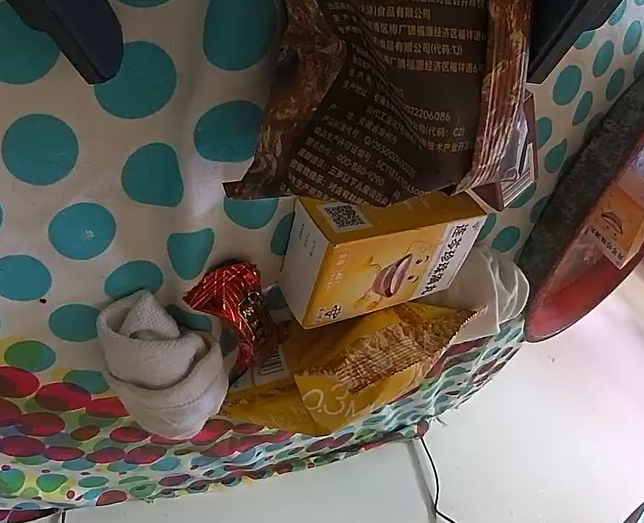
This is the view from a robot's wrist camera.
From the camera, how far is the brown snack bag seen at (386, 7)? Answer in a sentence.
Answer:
From the viewpoint of this photo, the brown snack bag seen at (386, 7) is 9 cm away.
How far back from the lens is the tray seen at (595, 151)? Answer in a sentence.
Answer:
The distance between the camera and the tray seen at (595, 151) comes out to 25 cm.
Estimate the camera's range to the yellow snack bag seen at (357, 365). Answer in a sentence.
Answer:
The camera sees the yellow snack bag seen at (357, 365) at a depth of 19 cm.
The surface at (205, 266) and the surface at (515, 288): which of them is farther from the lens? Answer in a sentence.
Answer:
Between the surface at (205, 266) and the surface at (515, 288), the object deeper in the scene is the surface at (515, 288).
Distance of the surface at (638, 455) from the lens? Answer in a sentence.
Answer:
The z-distance from the camera to the surface at (638, 455) is 68 cm.
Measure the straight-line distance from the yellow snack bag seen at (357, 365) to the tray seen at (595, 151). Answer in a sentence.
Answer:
A string stretched from the yellow snack bag seen at (357, 365) to the tray seen at (595, 151) would measure 21 cm.
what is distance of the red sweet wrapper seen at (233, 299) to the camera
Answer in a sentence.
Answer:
Looking through the camera, the red sweet wrapper seen at (233, 299) is about 18 cm away.
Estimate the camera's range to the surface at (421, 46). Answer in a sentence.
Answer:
Looking through the camera, the surface at (421, 46) is about 9 cm away.
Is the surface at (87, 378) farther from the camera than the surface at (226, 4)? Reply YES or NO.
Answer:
YES
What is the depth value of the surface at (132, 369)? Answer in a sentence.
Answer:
The surface at (132, 369) has a depth from the camera of 17 cm.
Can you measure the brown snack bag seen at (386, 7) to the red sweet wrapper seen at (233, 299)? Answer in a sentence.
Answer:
The 3D distance between the brown snack bag seen at (386, 7) and the red sweet wrapper seen at (233, 299) comes to 13 cm.
